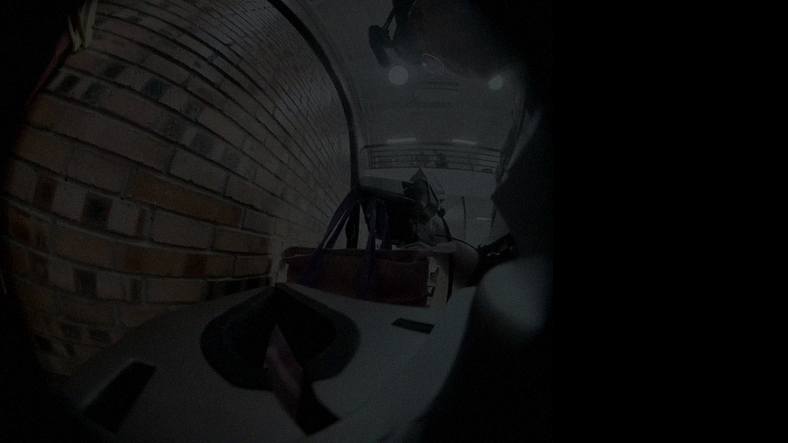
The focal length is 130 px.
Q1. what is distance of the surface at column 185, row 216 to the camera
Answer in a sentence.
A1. The surface at column 185, row 216 sits about 22 cm away.

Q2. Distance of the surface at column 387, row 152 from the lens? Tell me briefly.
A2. About 310 cm.

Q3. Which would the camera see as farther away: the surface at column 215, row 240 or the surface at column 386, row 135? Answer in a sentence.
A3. The surface at column 386, row 135 is the more distant one.

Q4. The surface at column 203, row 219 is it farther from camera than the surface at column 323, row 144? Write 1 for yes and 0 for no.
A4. 0

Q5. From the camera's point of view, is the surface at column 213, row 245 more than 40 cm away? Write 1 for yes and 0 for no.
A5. 0

